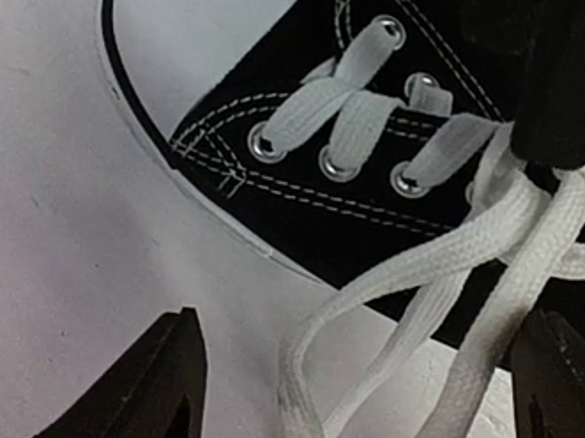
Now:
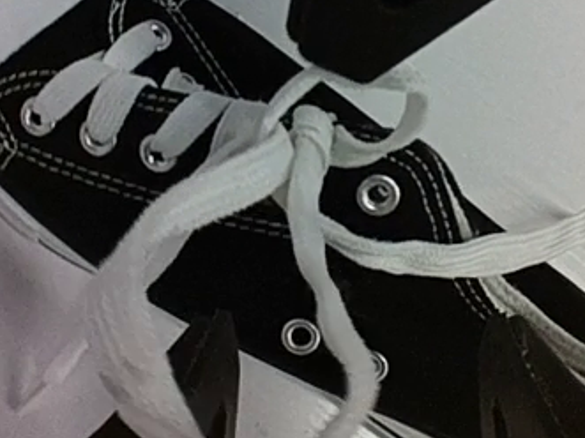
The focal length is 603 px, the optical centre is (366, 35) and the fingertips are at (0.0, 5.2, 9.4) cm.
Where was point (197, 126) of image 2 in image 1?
[458, 155]
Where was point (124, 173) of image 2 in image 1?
[371, 199]
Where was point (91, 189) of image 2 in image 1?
[333, 215]
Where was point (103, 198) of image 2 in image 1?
[347, 222]
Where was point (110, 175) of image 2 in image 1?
[355, 201]
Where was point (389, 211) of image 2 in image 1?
out of view
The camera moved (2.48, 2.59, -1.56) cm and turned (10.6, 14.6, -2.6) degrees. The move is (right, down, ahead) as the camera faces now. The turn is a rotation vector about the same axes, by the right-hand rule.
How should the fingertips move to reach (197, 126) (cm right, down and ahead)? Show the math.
Same point in image 1: (458, 155)
Lens distortion: small
Without the rotation = (458, 155) rotated by (-10.6, -14.6, 2.6) degrees = (295, 277)
Parallax in y = 277 - 126 = 151 px
Pixels from centre = 277 - 35 = 242 px
Depth = (focal length × move down - pixels from centre × move ahead) / parallax = (603 × 2.59 - 242 × (-1.56)) / 151 = (1561.77 - (-377.52)) / 151 = 1939.29 / 151 = 12.8 cm
Right of the camera = (x - centre x) × depth / focal length = (197 - 366) × 12.8 / 603 = -3.6 cm
Down from the camera = (y - centre y) × depth / focal length = (126 - 35) × 12.8 / 603 = 1.9 cm
Offset = (right, down, depth) - fingertips = (-3.6, 1.9, 12.8) - (0.0, 5.2, 9.4) = (-3.6, -3.3, 3.4) cm
Would closing now pinch that exact spot? no
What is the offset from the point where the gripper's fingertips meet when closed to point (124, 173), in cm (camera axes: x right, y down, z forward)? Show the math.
Same point in image 1: (371, 199)
Lens distortion: significant, but it mostly cancels in the depth
Without the rotation = (371, 199) rotated by (-10.6, -14.6, 2.6) degrees = (197, 332)
Parallax in y = 332 - 173 = 159 px
Pixels from centre = 332 - 35 = 297 px
Depth = (focal length × move down - pixels from centre × move ahead) / parallax = (603 × 2.59 - 297 × (-1.56)) / 159 = (1561.77 - (-463.32)) / 159 = 2025.09 / 159 = 12.7 cm
Right of the camera ≈ -5.5 cm
Down from the camera ≈ 3.2 cm
Offset = (right, down, depth) - fingertips = (-5.5, 3.2, 12.7) - (0.0, 5.2, 9.4) = (-5.5, -2.0, 3.3) cm
Would closing now pinch that exact spot? no
